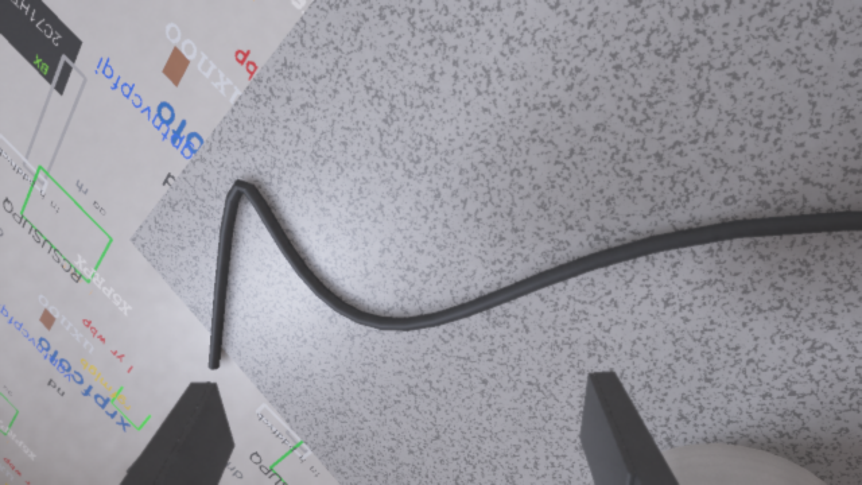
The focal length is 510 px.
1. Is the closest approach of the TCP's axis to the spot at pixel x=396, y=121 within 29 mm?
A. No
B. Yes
A
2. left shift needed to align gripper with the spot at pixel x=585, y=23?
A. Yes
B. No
B
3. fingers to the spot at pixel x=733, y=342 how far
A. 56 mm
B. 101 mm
B
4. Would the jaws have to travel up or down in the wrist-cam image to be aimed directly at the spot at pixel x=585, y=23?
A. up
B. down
A
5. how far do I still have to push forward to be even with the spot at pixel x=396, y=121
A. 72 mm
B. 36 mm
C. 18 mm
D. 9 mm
A
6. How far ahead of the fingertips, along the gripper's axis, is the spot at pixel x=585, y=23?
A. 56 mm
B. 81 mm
A
